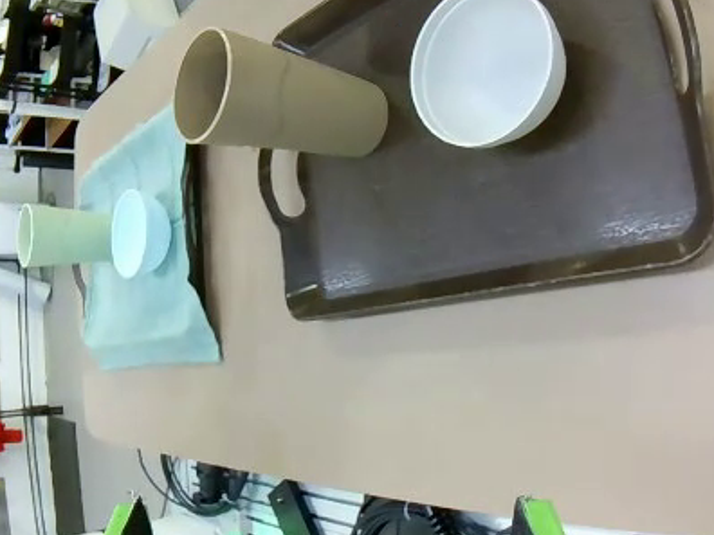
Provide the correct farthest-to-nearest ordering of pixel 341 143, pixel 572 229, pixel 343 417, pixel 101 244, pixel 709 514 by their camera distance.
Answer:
pixel 101 244, pixel 343 417, pixel 341 143, pixel 572 229, pixel 709 514

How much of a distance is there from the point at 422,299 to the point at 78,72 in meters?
2.644

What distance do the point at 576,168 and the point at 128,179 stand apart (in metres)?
0.702

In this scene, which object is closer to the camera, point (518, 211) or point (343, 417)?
point (518, 211)

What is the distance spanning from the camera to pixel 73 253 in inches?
33.76

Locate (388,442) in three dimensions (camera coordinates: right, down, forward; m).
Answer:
(0.031, 0.165, 0.607)

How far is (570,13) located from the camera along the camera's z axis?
17.06 inches

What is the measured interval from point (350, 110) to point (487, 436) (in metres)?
0.284

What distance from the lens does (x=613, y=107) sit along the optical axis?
411 millimetres

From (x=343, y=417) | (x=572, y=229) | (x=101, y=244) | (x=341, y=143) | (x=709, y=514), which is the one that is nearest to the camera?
(x=709, y=514)

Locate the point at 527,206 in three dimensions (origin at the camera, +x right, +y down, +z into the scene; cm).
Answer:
(12.5, -4.6, 47.2)

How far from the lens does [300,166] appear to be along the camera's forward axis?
0.681m

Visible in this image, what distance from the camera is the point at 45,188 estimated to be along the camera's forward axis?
353.2 cm

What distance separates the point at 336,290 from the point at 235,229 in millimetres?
226

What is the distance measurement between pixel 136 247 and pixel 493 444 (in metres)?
0.538

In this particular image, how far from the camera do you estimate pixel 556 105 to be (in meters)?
0.446

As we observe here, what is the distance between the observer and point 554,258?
0.453 meters

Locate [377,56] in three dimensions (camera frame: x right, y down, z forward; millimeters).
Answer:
(21, -196, 591)

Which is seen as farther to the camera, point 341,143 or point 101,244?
point 101,244

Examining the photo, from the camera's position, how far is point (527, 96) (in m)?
0.441

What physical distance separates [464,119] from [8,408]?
3.586 meters

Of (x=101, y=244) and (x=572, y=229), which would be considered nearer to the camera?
(x=572, y=229)

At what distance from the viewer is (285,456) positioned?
0.745 m
